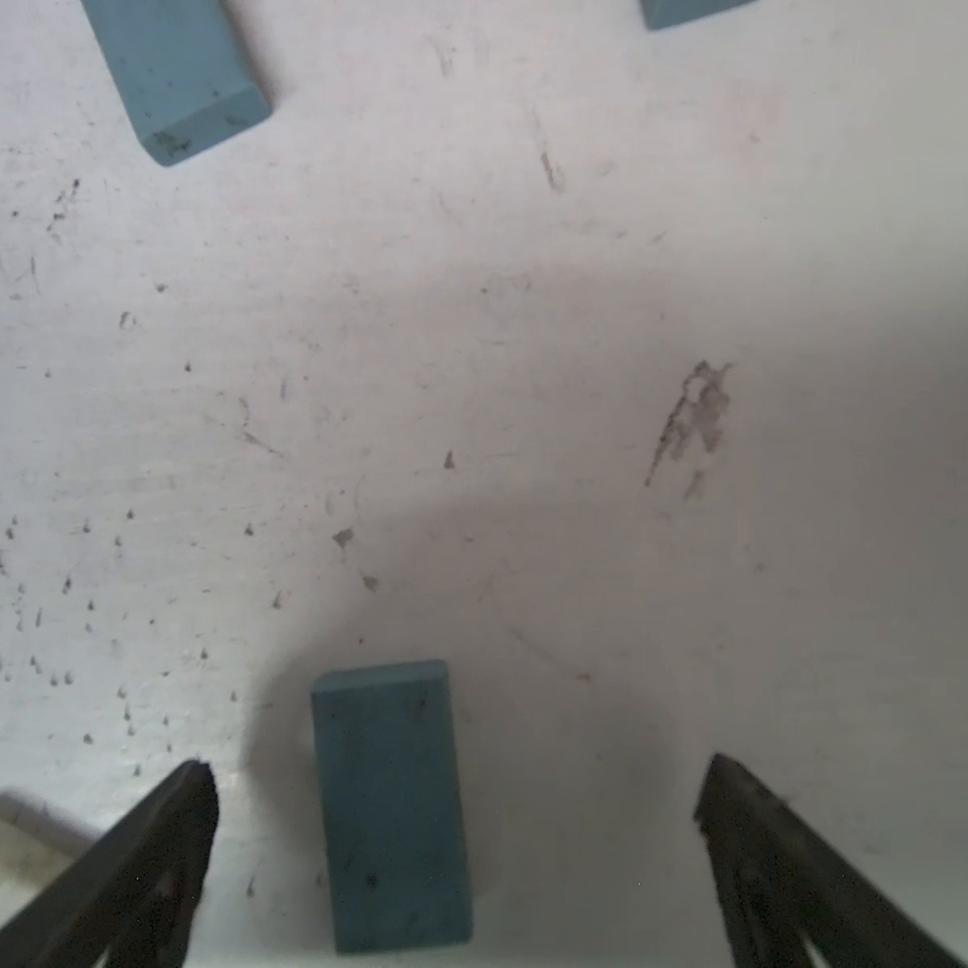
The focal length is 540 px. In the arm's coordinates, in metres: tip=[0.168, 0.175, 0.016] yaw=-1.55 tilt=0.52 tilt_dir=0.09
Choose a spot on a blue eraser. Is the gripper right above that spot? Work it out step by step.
Blue eraser: at (390, 804)
Spot straight below the gripper: (459, 786)
Offset right in the image ~ -0.012 m
Offset up in the image ~ -0.003 m
Image right, in the arm's axes = (cos(yaw), sin(yaw)) = (cos(-1.55), sin(-1.55)) = (0.021, -1.000)
Image up, in the arm's axes = (-sin(yaw), cos(yaw)) = (1.000, 0.021)
Move = offset right * image right + offset up * image up = -0.012 * (0.021, -1.000) + (-0.003) * (1.000, 0.021) = (-0.003, 0.012) m
Target = tip + move = (0.168, 0.175) + (-0.003, 0.012) = (0.165, 0.187) m
Distance to move = sqrt((-0.003)**2 + 0.012**2) = 0.012 m
Lined up (within 0.02 m)? 0.012 < 0.02, so yes
